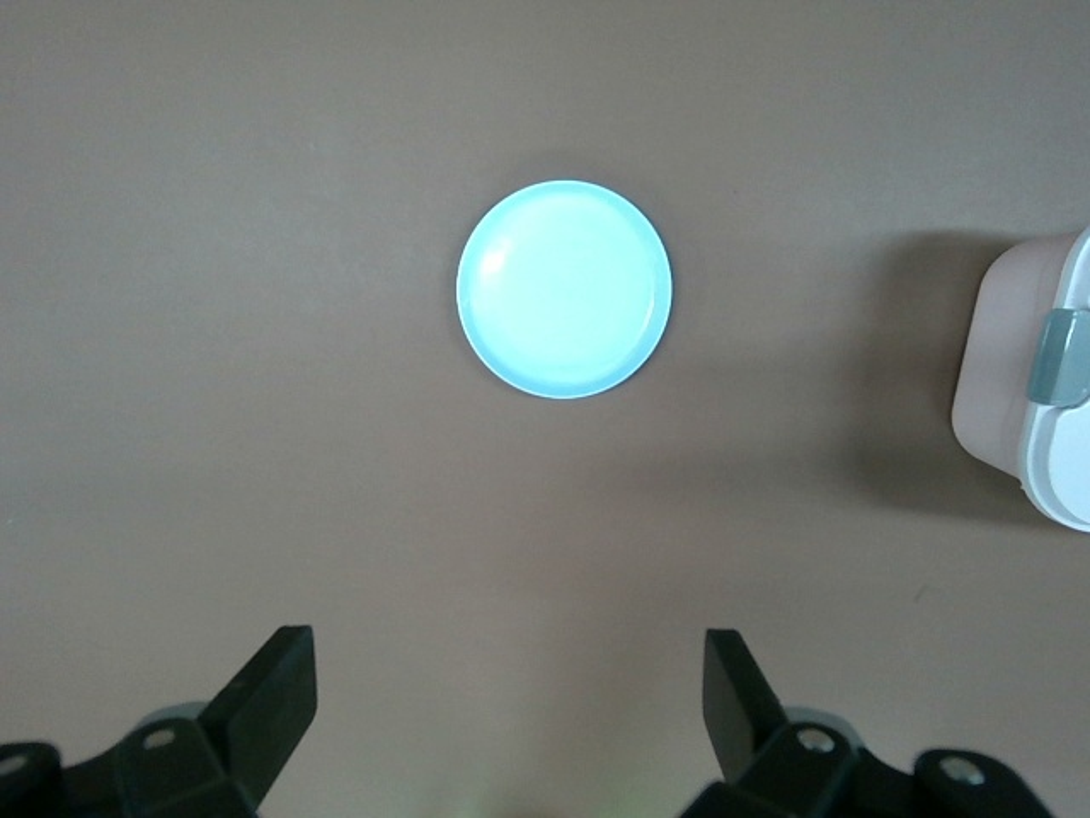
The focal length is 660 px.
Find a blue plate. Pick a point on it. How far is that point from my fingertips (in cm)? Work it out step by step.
Where the fingertips would meet: pixel (509, 666), depth ≈ 16.4 cm
Blue plate: pixel (566, 288), depth ≈ 58.3 cm
Ahead = object depth − fingertip depth = 58.3 − 16.4 = 41.9 cm
Right of the fingertips ≈ 2.4 cm
Down from the fingertips ≈ -17.5 cm
Total distance = √(ahead² + right² + down²) = √(41.9² + 2.4² + (-17.5)²) = 45.5 cm
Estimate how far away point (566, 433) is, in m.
0.611
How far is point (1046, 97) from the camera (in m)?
0.555
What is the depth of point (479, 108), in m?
0.562
